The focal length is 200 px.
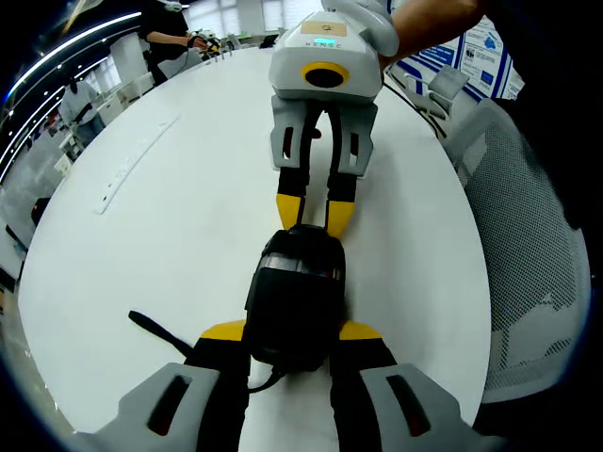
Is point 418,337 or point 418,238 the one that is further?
point 418,238

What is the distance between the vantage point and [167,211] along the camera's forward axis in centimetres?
21.4

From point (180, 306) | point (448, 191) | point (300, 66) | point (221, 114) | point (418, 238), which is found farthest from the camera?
point (221, 114)

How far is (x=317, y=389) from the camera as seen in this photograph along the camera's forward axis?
0.121m

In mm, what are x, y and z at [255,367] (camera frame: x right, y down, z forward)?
(-33, 112, 131)

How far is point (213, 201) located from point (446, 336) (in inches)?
11.59

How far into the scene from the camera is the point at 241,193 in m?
0.224

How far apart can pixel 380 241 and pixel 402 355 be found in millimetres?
115

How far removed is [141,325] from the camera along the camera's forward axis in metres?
0.138

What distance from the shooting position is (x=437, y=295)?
0.514 ft

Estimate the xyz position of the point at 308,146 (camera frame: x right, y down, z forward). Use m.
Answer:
(0.010, -0.070, 0.157)

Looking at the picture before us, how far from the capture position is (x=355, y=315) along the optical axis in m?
0.154

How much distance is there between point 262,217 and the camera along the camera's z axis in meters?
0.206

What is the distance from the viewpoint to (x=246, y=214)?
20.8 cm

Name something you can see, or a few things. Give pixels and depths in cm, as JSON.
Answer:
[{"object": "tape measure", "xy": [297, 301], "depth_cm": 8.0}]

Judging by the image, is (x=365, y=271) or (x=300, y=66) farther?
(x=365, y=271)

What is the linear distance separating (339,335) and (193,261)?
0.521ft

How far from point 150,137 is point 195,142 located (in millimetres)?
182
